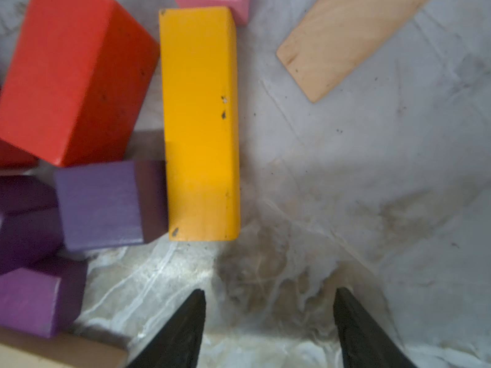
**Question:** In image terms, which way, left or right, should the gripper shift to go from the orange-yellow bar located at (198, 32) over to the purple brick located at (31, 300)?
**Answer:** Left

**Question:** If the orange-yellow bar were nudged slightly to the left from the camera's view, would the orange-yellow bar and the purple brick located at (31, 300) end up closer together or further apart?
**Answer:** Closer together

**Question:** Using the usual image convention with the origin at the top-left corner, which has a smaller row index: the purple brick located at (31, 300) or the orange-yellow bar?
**Answer:** The orange-yellow bar

**Question:** If a waterline drawn on the image rose steadily from its bottom edge, which of the purple cube located at (113, 206) or the orange-yellow bar would it reach last?
**Answer:** The orange-yellow bar

**Question:** Which side of the photo, top or bottom, should a crop start from so that the purple cube located at (113, 206) disappears before the purple brick located at (31, 300)?
**Answer:** Top

